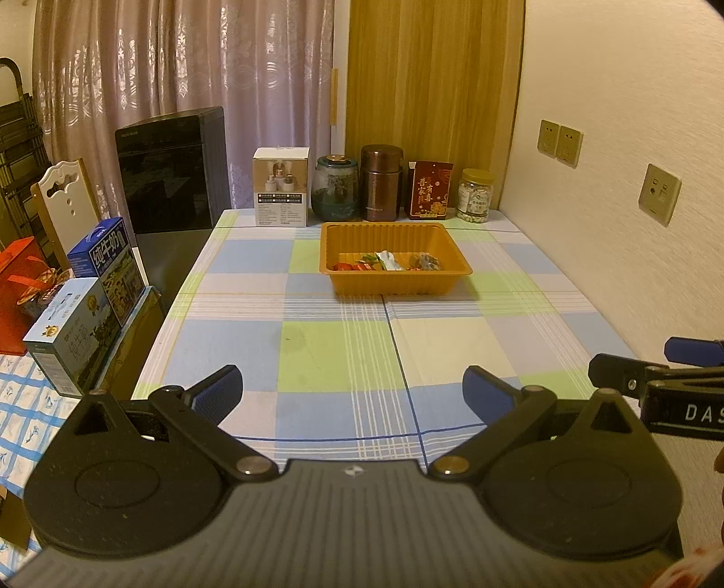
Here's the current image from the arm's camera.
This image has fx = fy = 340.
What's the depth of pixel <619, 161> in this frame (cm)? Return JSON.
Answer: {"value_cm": 48.7}
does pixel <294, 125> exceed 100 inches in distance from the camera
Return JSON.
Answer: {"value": false}
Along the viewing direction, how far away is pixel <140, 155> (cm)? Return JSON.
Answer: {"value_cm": 84.5}
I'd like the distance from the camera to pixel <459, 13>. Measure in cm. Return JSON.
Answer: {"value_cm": 65.4}
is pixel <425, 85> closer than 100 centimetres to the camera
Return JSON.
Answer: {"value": true}
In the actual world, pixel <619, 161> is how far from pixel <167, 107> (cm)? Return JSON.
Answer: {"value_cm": 184.0}
